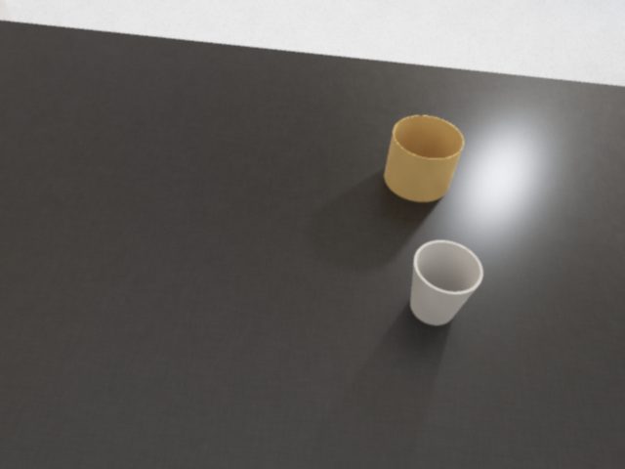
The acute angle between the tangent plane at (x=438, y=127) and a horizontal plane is 90 deg.
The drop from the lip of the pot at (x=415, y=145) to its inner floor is 83 mm.
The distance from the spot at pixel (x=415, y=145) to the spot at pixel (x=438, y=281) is 273 mm.
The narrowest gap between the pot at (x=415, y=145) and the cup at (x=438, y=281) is 154 mm.
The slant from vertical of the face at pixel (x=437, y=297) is 8 deg.
